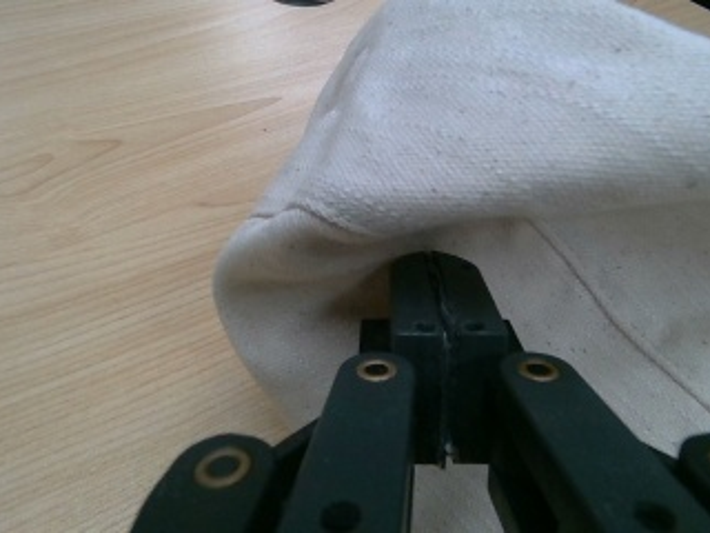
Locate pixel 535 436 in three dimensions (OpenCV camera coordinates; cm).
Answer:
(2.3, 2.1, 5.9)

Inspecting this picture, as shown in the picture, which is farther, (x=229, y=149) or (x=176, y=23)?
(x=176, y=23)

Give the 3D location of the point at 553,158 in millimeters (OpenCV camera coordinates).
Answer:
(32, -17, 76)

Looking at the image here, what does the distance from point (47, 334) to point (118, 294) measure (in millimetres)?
22

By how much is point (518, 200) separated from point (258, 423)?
91 mm

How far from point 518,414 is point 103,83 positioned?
0.785 ft

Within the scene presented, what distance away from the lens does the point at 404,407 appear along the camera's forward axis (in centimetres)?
6.4

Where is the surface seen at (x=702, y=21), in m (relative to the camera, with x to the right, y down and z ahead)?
(0.232, -0.164, 0.308)

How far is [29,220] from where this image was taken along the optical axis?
0.17 metres

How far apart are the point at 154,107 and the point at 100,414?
0.14m

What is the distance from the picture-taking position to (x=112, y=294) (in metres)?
0.16

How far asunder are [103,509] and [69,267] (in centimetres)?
8.0

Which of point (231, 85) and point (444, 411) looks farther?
point (231, 85)

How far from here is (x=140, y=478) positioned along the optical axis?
0.12 metres

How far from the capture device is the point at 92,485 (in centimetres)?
12.2

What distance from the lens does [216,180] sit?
0.19 metres

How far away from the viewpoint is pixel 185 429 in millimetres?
131

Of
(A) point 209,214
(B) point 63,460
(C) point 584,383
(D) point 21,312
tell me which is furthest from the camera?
(A) point 209,214

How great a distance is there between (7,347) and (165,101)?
12.7 centimetres

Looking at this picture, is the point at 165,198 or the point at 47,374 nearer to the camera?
the point at 47,374

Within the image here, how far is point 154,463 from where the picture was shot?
0.412 feet

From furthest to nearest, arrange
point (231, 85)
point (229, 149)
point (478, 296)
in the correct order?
1. point (231, 85)
2. point (229, 149)
3. point (478, 296)

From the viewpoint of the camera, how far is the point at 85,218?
0.18 metres
